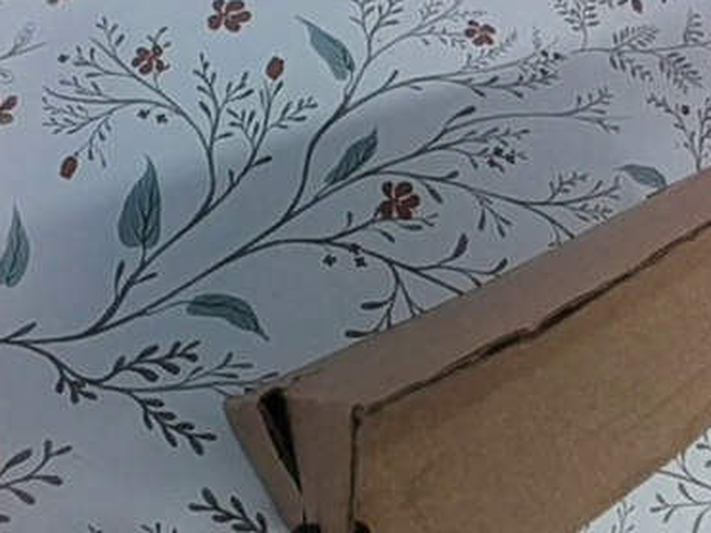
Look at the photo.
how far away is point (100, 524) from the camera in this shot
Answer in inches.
7.0 inches
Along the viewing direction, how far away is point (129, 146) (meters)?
0.211 meters
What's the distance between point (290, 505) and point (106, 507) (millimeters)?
56 millimeters
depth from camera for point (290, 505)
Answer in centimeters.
18.7 centimeters
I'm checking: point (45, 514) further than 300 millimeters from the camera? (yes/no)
No
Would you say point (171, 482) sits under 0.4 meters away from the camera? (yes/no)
Yes
